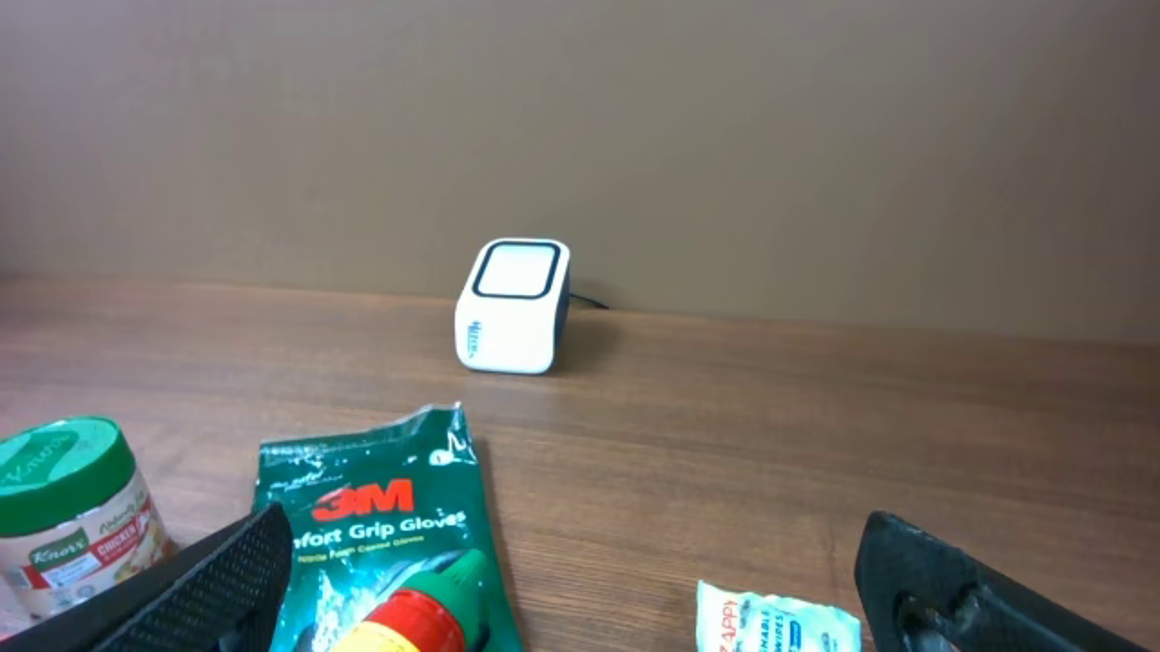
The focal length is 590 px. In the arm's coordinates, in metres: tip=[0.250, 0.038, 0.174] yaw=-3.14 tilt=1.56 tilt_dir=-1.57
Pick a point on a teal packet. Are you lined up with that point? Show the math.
Teal packet: pixel (376, 489)
Where the gripper would land if lowered vertically: below the image
Error right in the image ≈ -0.126 m
Error up in the image ≈ 0.210 m
Image right, in the arm's axes = (cos(yaw), sin(yaw)) = (cos(-3.14), sin(-3.14)) = (-1.000, -0.002)
Image up, in the arm's axes = (-sin(yaw), cos(yaw)) = (0.002, -1.000)
Move = error right × image right + error up × image up = -0.126 × (-1.000, -0.002) + 0.210 × (0.002, -1.000) = (0.126, -0.210) m
Target = tip + move = (0.250, 0.038) + (0.126, -0.210) = (0.376, -0.172) m
Distance to move = √(0.126² + (-0.210)²) = 0.245 m
Lined up (within 0.02 m)? 0.245 ≥ 0.02, so no
